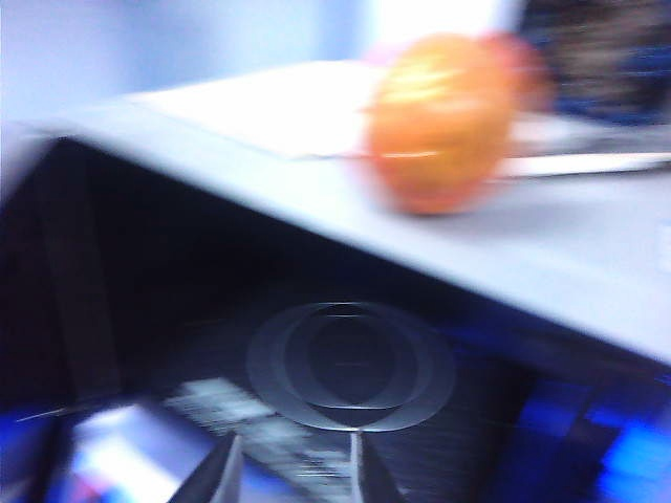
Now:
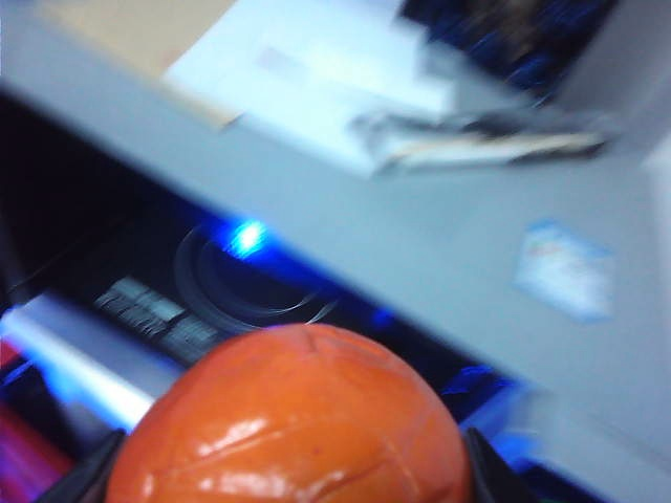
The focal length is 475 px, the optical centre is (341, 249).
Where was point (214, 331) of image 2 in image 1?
[300, 427]
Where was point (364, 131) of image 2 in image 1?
hidden
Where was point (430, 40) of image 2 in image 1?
hidden
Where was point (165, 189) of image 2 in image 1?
[229, 215]
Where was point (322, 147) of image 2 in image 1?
hidden
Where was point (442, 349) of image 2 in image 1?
[587, 345]
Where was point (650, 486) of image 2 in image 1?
out of view
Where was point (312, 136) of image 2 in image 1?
hidden
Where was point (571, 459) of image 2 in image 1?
out of view
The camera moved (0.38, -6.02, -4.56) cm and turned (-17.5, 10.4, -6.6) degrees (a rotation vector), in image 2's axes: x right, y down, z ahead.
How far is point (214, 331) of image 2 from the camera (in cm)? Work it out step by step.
Match in image 1: (300, 427)
Lens distortion: small
Without the rotation = (300, 427) rotated by (17.5, -10.4, 6.6) degrees = (204, 267)
Parallax in y = 267 - 331 = -64 px
Pixels from centre = 267 - 249 = 18 px
Depth = (focal length × move down - pixels from centre × move ahead) / parallax = (475 × (-6.02) - 18 × (-4.56)) / (-64) = (-2859.5 - (-82.08)) / (-64) = -2777.42 / (-64) = 43.4 cm
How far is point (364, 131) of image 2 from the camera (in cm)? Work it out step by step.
Match in image 1: hidden, so can't triangulate
Estimated depth ≈ 31.3 cm
